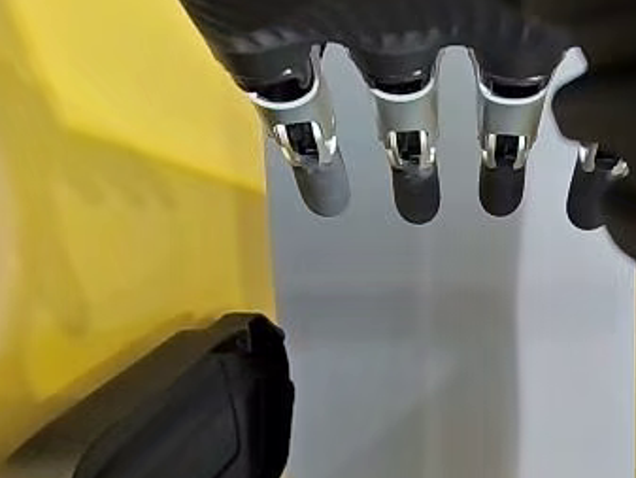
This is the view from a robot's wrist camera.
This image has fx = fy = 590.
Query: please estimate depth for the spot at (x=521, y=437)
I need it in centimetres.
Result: I'd estimate 62.4 centimetres.
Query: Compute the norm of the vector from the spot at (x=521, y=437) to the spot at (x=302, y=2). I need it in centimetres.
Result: Around 63.2 centimetres.
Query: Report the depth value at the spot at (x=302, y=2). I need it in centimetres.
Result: Around 9.4 centimetres.
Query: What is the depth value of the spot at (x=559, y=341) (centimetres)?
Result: 61.9 centimetres, roughly.
